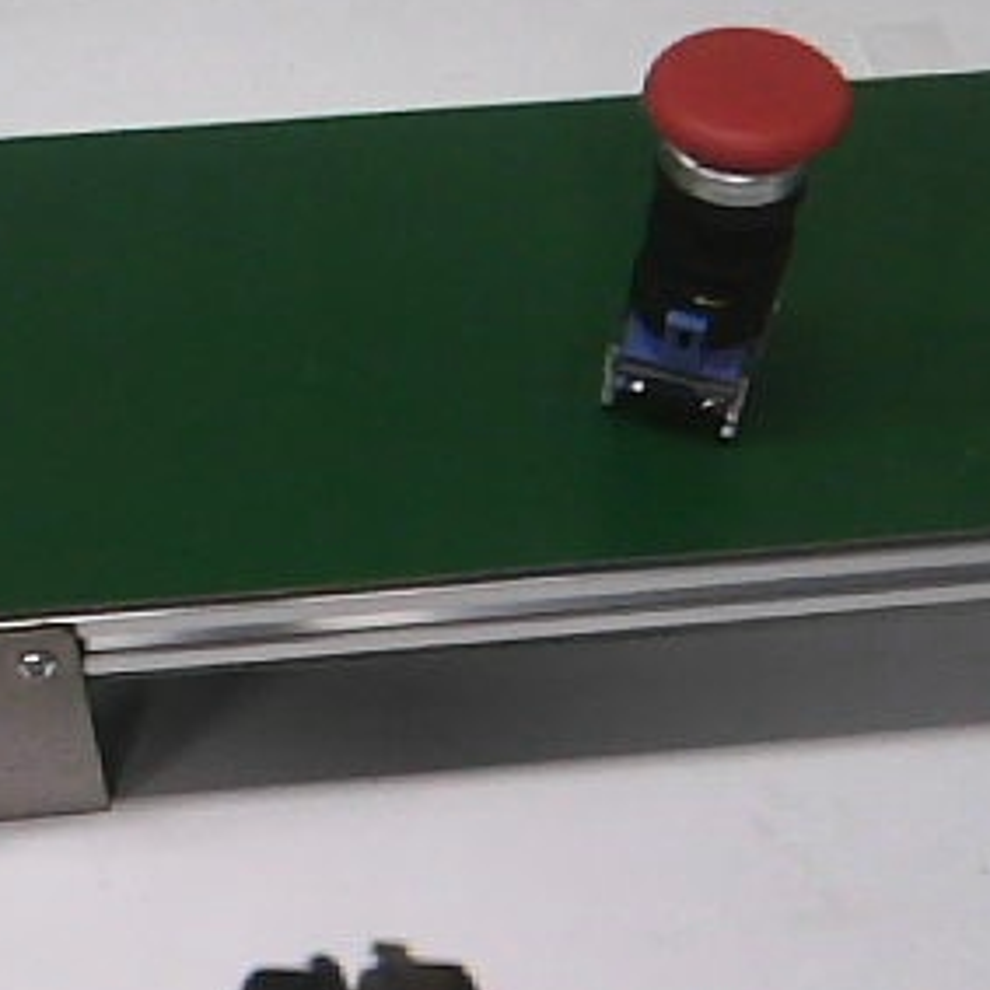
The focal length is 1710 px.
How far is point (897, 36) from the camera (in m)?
0.576
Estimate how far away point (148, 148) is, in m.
0.426
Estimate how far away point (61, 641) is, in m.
0.344
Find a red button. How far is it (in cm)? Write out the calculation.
Position in the image: (750, 99)
Opposite edges: (645, 101), (851, 101)
Size in the image = 851 − 645 = 206 px
Real size ≈ 3.8 cm
Distance from the camera = focal length × real size / size in the image = 1710 × 3.8 / 206 = 31.5 cm
